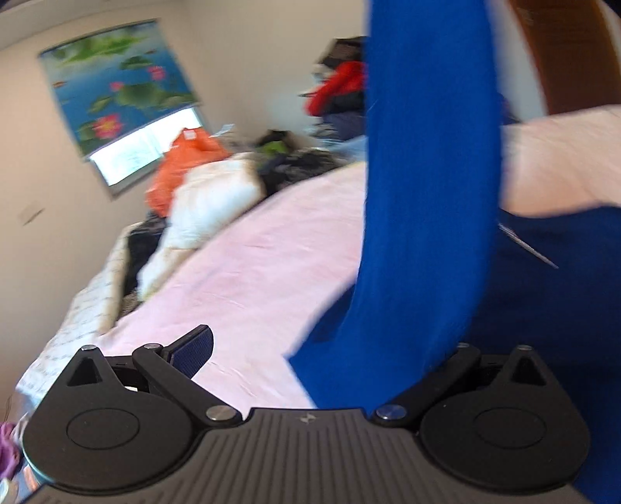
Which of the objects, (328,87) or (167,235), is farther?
(328,87)

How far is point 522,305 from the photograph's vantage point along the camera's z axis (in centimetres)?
17.4

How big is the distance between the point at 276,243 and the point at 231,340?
0.672 ft

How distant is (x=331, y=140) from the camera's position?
158.3 centimetres

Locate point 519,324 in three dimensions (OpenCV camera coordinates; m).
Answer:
(0.151, 0.046, 0.164)

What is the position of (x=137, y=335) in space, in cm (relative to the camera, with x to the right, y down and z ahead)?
(-31.5, 13.9, 45.4)

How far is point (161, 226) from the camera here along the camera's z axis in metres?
0.865

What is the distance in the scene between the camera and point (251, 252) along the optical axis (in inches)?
19.73

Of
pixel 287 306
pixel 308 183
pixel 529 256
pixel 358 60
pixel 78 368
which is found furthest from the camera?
pixel 358 60

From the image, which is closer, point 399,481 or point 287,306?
point 399,481

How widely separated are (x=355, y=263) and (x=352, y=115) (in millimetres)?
1388

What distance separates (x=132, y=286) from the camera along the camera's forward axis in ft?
2.621

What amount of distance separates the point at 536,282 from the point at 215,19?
3218 mm

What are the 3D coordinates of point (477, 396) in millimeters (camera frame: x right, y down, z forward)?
(43, 35, 59)

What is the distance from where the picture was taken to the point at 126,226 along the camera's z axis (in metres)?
1.727

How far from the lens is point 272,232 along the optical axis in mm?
526

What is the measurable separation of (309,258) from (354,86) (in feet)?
4.603

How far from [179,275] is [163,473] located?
0.633 meters

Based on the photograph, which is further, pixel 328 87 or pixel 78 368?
pixel 328 87

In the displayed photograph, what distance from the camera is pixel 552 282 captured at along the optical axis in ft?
0.558

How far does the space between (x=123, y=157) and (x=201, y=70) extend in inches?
47.72

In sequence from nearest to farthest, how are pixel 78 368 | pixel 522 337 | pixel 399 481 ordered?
1. pixel 399 481
2. pixel 78 368
3. pixel 522 337

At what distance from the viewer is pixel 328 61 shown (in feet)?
5.057
